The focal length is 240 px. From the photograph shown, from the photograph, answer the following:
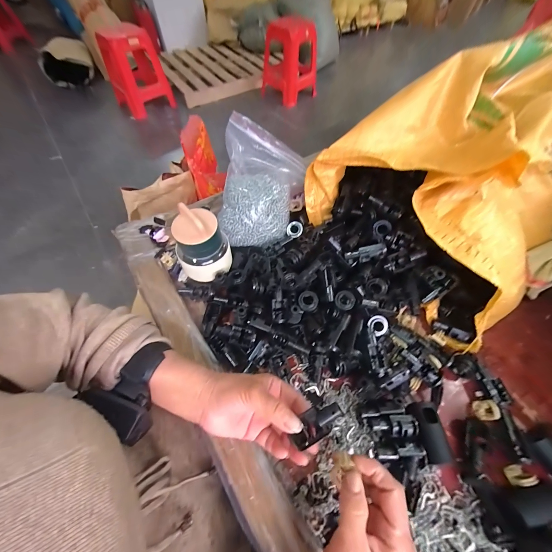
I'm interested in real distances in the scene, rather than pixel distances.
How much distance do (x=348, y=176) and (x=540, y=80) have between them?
0.303 metres

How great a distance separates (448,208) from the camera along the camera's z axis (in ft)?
1.024

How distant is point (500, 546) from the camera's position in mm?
240

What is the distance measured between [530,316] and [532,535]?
288mm

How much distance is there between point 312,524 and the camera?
25.2 centimetres

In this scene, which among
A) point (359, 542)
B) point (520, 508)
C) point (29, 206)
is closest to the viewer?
point (359, 542)

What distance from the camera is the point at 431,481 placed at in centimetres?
27.3

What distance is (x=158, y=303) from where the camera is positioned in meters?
0.362

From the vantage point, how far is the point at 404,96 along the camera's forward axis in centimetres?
33.7

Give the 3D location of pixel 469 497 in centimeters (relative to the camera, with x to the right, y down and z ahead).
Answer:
(21.4, 24.5, 26.6)

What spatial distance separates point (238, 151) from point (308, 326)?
30.4 centimetres

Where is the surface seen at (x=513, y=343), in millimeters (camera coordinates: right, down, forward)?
(356, 102, 360)

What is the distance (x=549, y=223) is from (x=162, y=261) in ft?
1.911

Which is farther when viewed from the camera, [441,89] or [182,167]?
[182,167]

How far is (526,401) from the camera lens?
321 millimetres

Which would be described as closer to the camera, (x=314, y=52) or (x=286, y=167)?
(x=286, y=167)

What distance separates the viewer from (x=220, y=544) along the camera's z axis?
9.80 inches

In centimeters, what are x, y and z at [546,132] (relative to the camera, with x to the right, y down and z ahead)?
(35.5, -19.0, 31.6)

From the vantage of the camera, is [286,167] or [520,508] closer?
[520,508]

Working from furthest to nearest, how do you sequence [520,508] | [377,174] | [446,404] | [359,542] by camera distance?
[377,174]
[446,404]
[520,508]
[359,542]

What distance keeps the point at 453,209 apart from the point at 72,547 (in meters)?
0.458

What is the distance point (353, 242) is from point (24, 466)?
0.363 m

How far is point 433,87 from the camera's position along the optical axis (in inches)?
12.77
